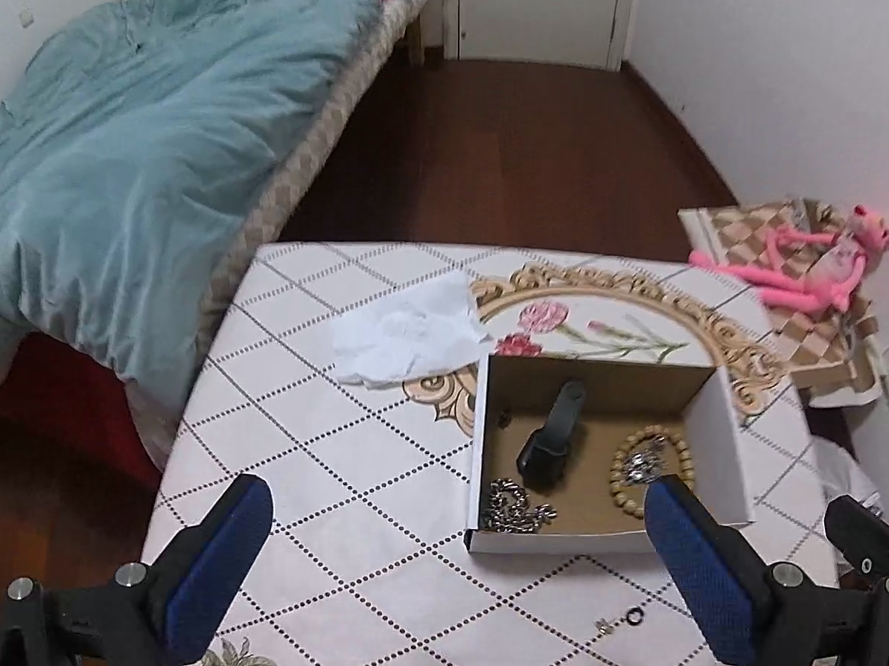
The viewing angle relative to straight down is 38 degrees.
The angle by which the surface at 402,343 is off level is 3 degrees.
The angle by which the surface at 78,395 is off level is 77 degrees.
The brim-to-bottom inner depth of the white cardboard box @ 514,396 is 6.9cm.
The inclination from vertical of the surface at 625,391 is 4 degrees.
